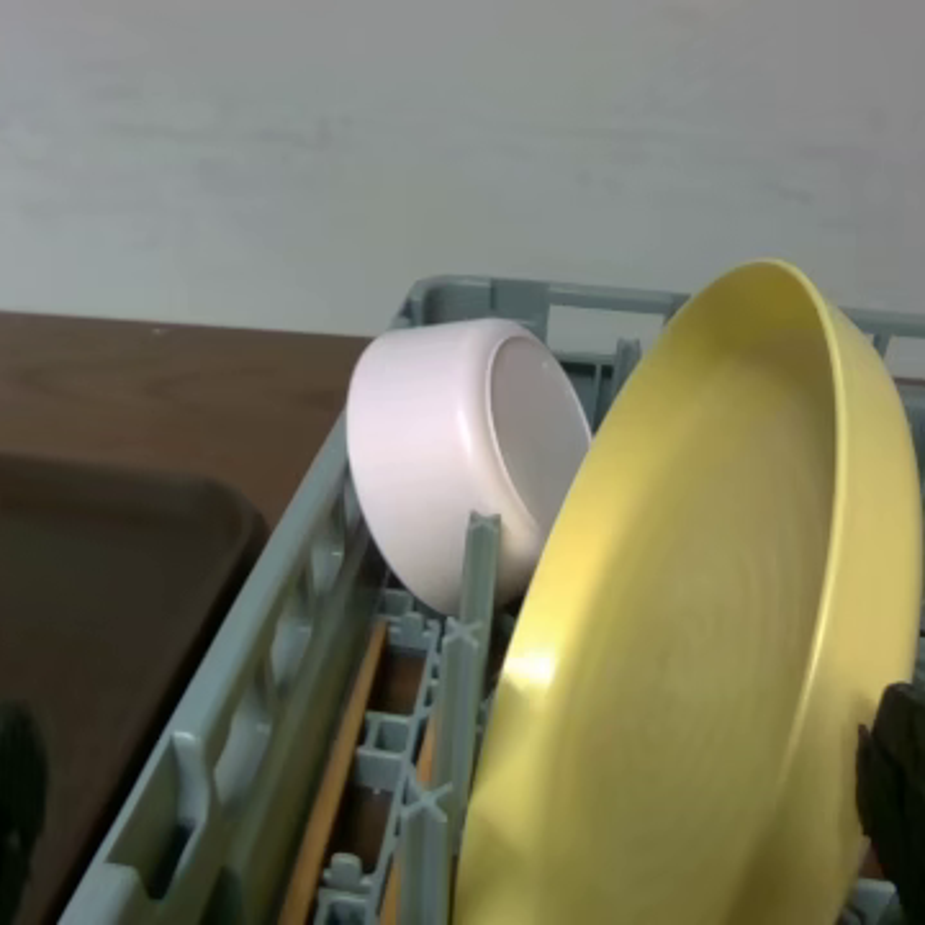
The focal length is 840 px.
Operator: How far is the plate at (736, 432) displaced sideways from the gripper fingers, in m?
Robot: Approximately 0.076 m right.
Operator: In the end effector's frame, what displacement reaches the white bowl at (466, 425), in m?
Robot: You'd move 0.008 m right, 0.035 m down and 0.188 m forward.
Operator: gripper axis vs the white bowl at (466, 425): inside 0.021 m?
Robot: no
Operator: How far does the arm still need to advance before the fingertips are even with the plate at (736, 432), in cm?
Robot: About 12.9 cm.
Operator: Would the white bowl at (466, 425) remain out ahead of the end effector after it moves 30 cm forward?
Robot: no
